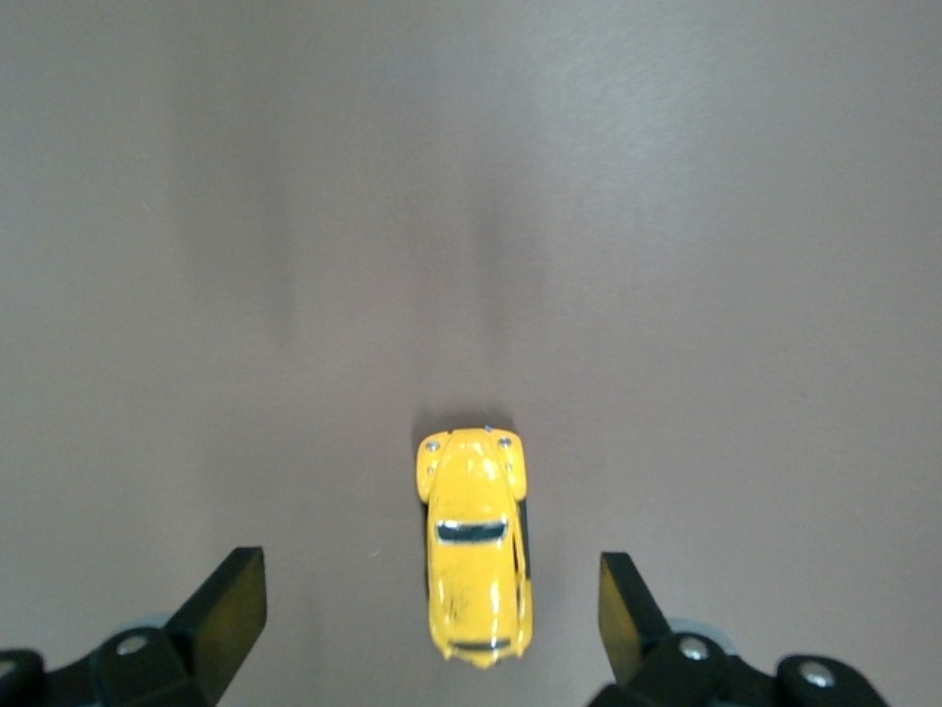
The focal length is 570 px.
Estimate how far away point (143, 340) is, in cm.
26.6
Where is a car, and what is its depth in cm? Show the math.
Pixel: (474, 563)
Edge pixels: (468, 429), (482, 667)
Apparent size = sqrt((482 - 468)**2 + (667 - 429)**2) = 238 px
Physical size ~ 9.9 cm
Depth = focal length * physical size / apparent size = 570 * 9.9 / 238 = 23.7 cm
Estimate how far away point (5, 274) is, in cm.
26.7
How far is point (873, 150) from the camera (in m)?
0.245
